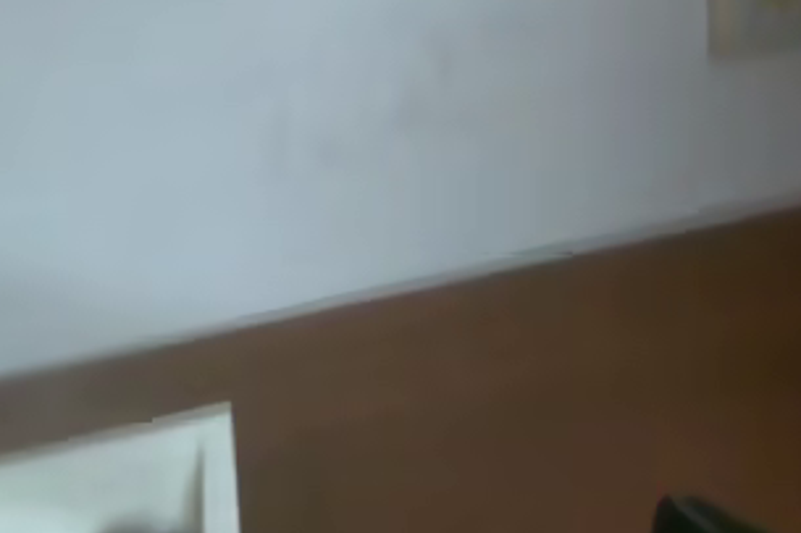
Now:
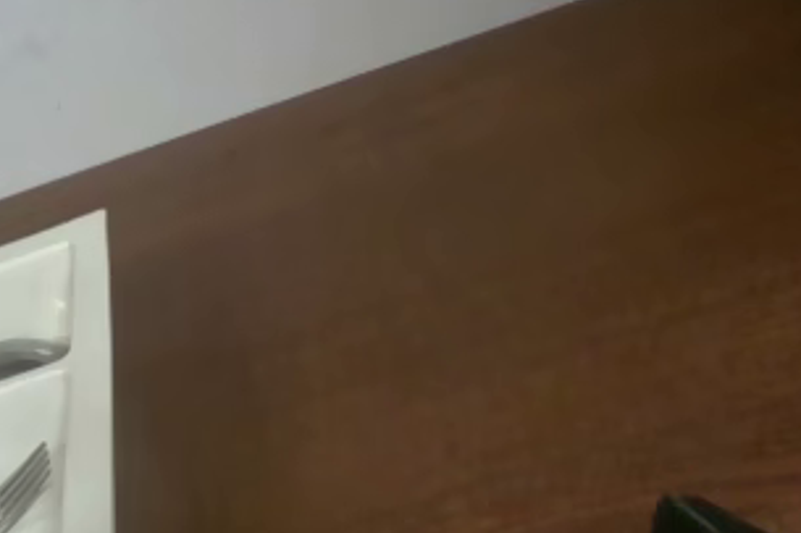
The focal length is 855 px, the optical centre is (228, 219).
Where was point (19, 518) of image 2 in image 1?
out of view
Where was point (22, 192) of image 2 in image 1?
[136, 349]
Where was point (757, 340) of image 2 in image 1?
out of view
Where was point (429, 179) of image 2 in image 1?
[519, 410]
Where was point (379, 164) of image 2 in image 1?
[473, 383]
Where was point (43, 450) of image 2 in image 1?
out of view
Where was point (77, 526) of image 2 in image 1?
out of view
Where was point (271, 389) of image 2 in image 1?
out of view
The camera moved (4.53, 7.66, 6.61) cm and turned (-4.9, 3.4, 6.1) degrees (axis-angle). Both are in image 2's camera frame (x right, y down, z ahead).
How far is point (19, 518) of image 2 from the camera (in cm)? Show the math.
In image 1: out of view, so can't triangulate
Depth by eye ≈ 34.6 cm
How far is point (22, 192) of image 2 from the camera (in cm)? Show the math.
In image 1: (136, 349)
Lens distortion: small
Without the rotation = (136, 349) rotated by (4.9, -3.4, -6.1) degrees = (96, 287)
Parallax in y = 287 − 192 = 95 px
Pixels from centre = 287 − 219 = 68 px
Depth = (focal length × move down − pixels from centre × move ahead) / parallax = (855 × 7.66 − 68 × 6.61) / 95 = (6549.3 − 449.48) / 95 = 6099.82 / 95 = 64.2 cm
